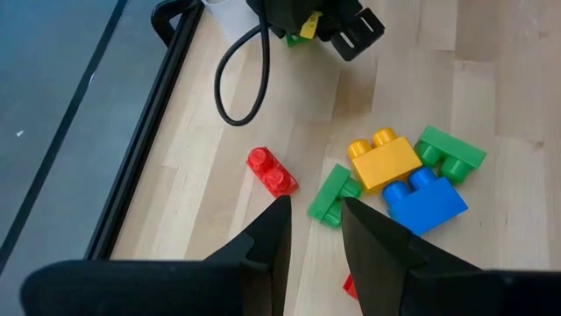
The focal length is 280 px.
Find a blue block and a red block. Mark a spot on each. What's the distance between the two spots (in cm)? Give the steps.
Blue block: at (423, 207), depth ≈ 28.3 cm
Red block: at (279, 183), depth ≈ 31.1 cm
Gap across the image ≈ 14.7 cm
Depth gap = 31.1 − 28.3 = 2.8 cm
Distance = √(gap across the image² + depth gap²) = √(14.7² + 2.8²) = 15.0 cm
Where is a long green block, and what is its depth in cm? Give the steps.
Position in the image: (439, 146)
Edge pixels: (441, 169), (456, 138)
Size in pixels = √((456 − 441)² + (169 − 138)²) = 34 px
Physical size ≈ 3.5 cm
Distance = focal length × physical size / size in pixels = 280 × 3.5 / 34 = 28.8 cm
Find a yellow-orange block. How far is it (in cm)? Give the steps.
Position in the image: (384, 162)
Edge pixels: (355, 171), (408, 143)
Size in pixels = √((408 − 355)² + (171 − 143)²) = 60 px
Physical size ≈ 6.6 cm
Distance = focal length × physical size / size in pixels = 280 × 6.6 / 60 = 30.8 cm
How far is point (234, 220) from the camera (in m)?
0.344
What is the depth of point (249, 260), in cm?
6.0
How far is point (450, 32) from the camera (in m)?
0.376
